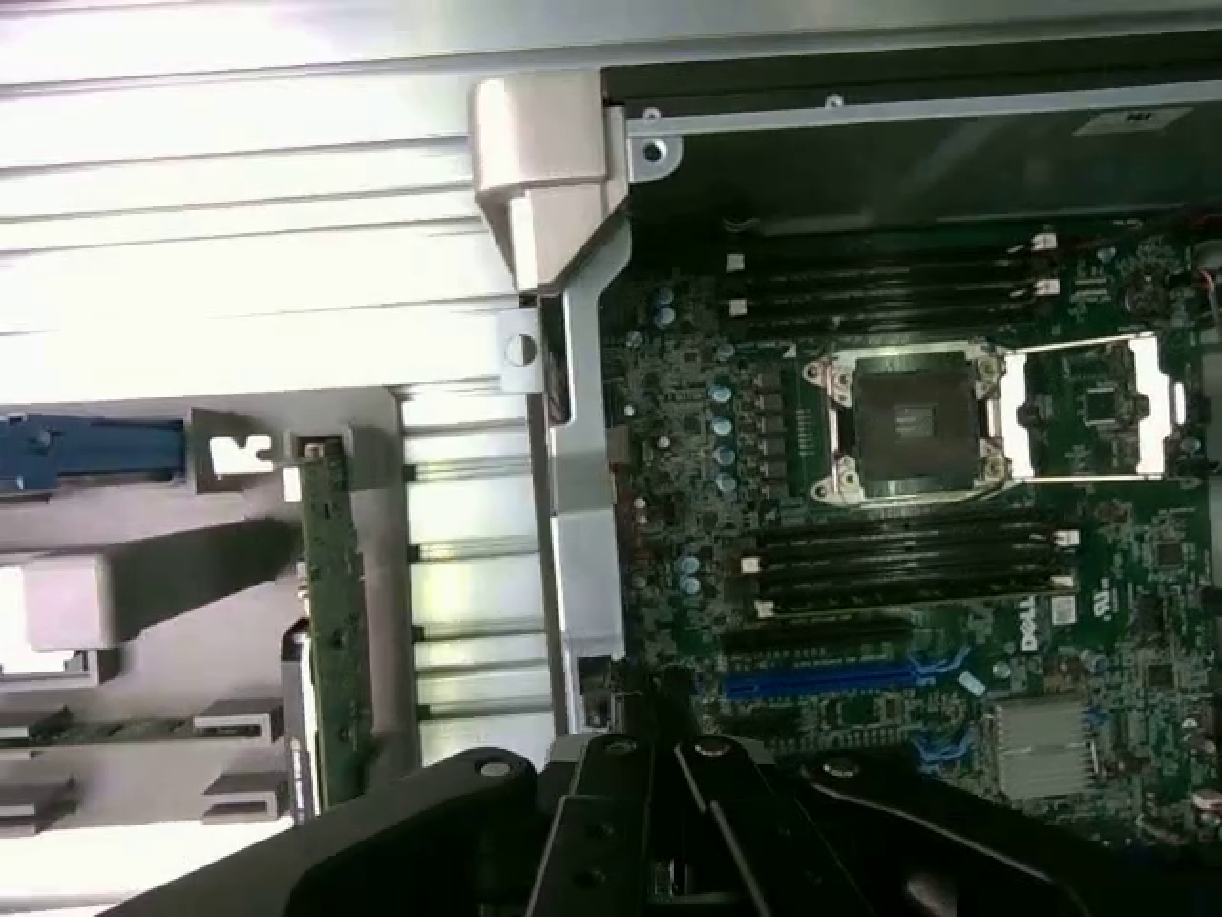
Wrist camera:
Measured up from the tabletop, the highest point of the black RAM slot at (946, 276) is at 2.4 centimeters.
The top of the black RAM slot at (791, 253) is 2.0 centimeters above the tabletop.
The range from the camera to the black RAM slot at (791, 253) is 34.9 centimeters.
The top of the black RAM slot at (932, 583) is 2.1 centimeters above the tabletop.
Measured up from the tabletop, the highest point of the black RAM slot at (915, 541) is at 1.9 centimeters.
